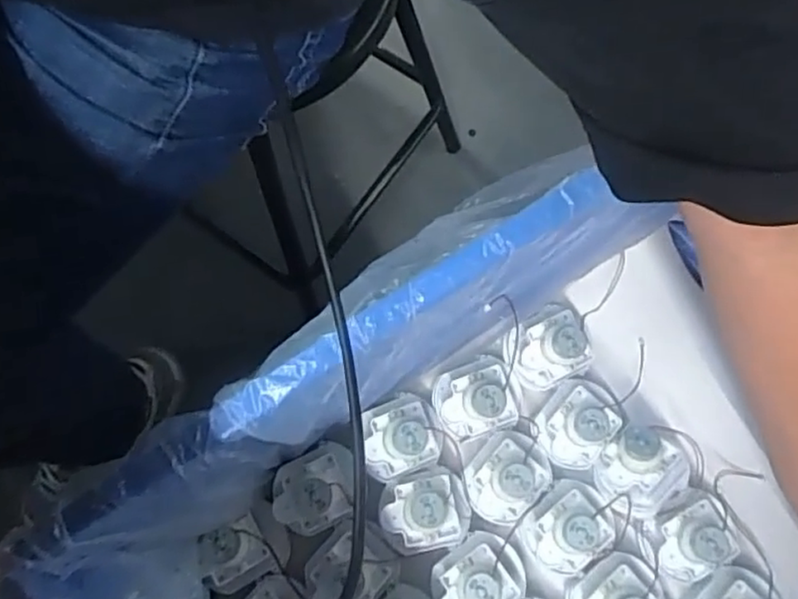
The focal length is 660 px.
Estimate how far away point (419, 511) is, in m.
0.47
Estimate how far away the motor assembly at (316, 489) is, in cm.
48.3
